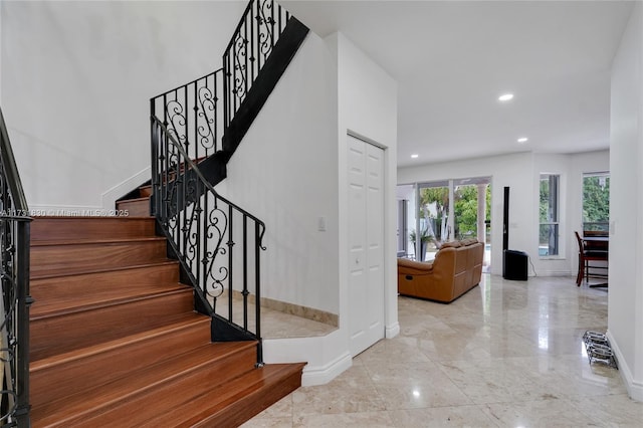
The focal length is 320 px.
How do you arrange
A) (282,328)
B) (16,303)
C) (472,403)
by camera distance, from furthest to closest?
(282,328)
(472,403)
(16,303)

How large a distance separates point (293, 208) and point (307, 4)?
5.20 feet

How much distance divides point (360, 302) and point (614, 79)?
3065mm

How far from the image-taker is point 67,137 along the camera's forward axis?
3.60 metres

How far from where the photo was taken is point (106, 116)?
12.7ft

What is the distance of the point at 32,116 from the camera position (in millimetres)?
3371

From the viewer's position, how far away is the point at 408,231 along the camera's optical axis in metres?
8.95

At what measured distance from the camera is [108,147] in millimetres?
3900

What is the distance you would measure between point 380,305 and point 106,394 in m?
2.28

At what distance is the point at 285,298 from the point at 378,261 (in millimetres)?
966

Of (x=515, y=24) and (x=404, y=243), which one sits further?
(x=404, y=243)

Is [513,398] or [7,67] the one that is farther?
[7,67]

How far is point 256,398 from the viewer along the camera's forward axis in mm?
1976

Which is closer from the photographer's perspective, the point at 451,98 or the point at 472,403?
the point at 472,403

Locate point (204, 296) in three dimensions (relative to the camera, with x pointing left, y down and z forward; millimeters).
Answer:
(873, 619, 2359)

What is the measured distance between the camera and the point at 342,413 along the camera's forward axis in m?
2.00

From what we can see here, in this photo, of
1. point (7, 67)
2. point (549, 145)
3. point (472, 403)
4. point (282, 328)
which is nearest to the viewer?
point (472, 403)

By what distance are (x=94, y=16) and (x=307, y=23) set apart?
309cm

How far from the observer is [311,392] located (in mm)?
2254

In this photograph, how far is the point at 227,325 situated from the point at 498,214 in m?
6.62

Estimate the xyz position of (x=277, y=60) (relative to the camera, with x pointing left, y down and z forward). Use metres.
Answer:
(0.42, -1.47, 3.03)

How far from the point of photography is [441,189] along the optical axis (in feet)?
26.7

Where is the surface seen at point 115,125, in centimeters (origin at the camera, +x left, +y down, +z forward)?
(258, -111, 395)
